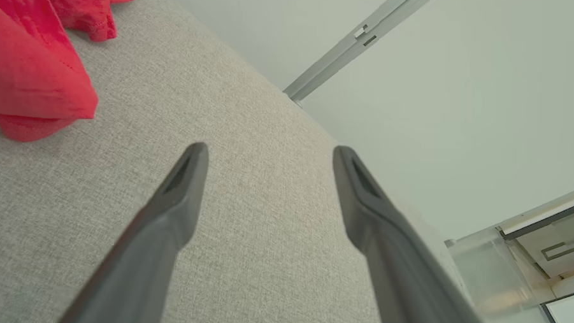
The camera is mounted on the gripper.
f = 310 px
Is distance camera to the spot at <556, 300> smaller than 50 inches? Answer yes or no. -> no
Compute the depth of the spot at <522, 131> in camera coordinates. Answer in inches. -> 36.0 inches
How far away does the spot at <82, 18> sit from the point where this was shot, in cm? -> 20.4 centimetres
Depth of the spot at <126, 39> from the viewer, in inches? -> 10.0 inches
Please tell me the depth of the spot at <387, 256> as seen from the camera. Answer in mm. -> 73 millimetres
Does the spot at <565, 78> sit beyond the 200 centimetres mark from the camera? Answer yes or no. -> no
